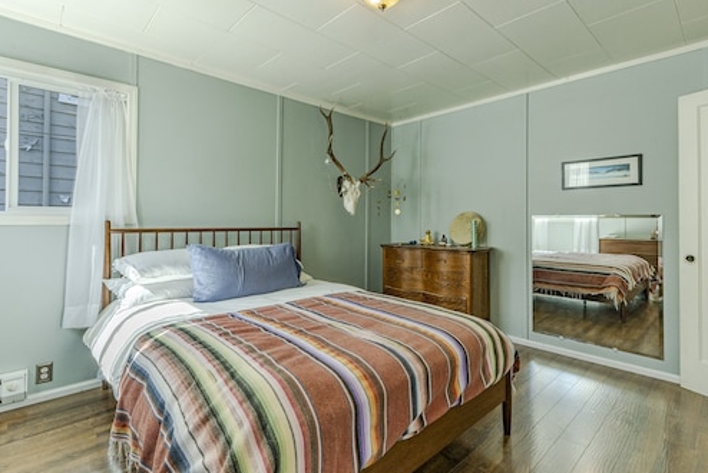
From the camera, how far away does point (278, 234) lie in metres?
3.79

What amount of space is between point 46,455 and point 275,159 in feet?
9.01

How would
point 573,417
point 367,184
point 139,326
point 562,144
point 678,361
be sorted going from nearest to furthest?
point 139,326 < point 573,417 < point 678,361 < point 562,144 < point 367,184

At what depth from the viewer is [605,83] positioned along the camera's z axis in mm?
3182

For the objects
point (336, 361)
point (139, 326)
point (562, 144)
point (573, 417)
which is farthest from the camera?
point (562, 144)

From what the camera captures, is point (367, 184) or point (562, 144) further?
point (367, 184)

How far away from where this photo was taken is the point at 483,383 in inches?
77.7

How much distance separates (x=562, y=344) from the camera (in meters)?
3.56

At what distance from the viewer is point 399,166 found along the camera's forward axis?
16.0ft

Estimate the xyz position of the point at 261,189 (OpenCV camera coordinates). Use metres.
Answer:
(-0.93, -0.48, 3.65)

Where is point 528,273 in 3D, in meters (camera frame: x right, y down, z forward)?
(1.78, 0.36, 3.77)

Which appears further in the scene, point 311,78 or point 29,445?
point 311,78

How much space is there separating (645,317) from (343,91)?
11.2 ft

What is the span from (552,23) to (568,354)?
2.84 meters

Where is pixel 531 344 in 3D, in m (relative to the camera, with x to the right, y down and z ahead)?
(1.78, 1.07, 3.75)

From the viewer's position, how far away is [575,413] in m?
2.46

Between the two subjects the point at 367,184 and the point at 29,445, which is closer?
the point at 29,445

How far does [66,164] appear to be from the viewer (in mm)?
2602

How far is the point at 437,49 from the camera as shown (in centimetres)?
282

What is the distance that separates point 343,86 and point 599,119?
2386mm

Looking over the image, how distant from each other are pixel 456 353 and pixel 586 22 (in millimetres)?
2383

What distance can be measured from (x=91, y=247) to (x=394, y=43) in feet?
8.87

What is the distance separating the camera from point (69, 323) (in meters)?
2.57
